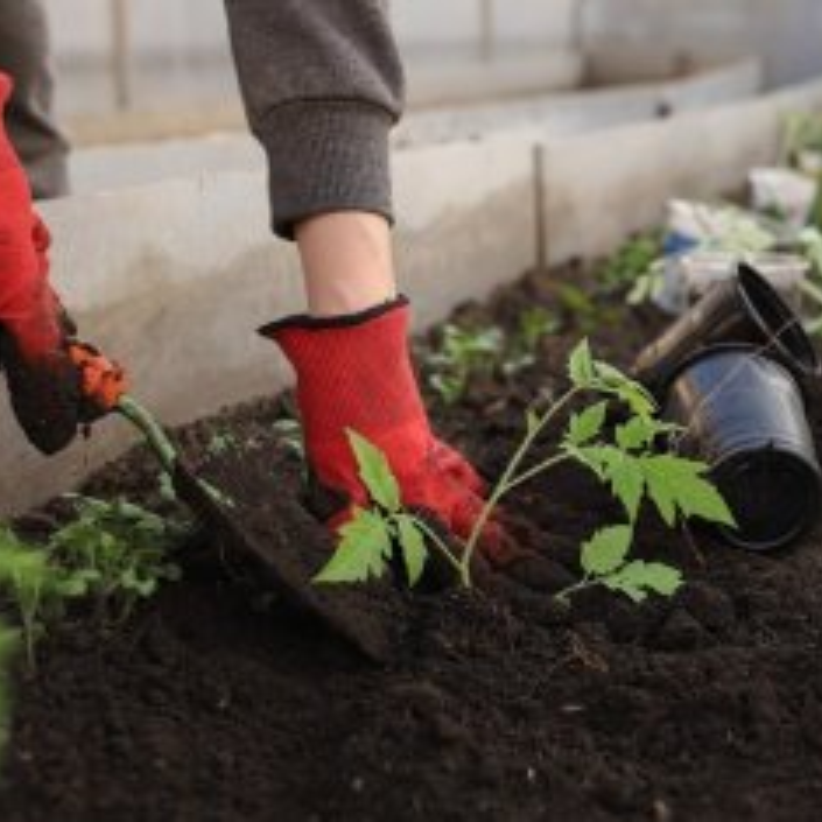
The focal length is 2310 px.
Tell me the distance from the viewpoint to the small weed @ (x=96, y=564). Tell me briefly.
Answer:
Close to 109.5cm.
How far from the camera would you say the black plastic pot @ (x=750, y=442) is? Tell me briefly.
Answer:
About 123.6cm.
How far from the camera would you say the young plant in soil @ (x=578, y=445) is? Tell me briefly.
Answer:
It's 115.7cm away.
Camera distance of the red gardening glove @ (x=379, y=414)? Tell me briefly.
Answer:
Roughly 120.8cm.
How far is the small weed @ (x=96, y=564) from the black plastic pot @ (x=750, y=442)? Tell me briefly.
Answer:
roughly 35.3cm
